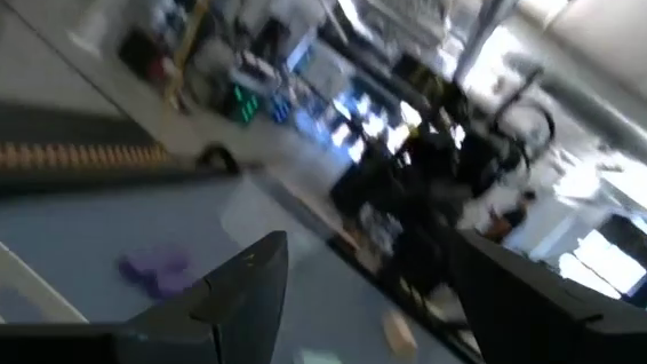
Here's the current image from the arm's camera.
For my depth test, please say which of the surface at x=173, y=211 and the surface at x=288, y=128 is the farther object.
the surface at x=288, y=128
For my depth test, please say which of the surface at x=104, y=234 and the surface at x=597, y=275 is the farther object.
the surface at x=597, y=275
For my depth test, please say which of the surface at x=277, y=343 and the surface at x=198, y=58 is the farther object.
the surface at x=198, y=58
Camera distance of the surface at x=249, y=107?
4.80 metres
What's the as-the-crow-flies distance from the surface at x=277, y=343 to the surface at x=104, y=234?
0.21 metres
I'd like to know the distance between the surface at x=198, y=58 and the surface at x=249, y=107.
0.83 metres
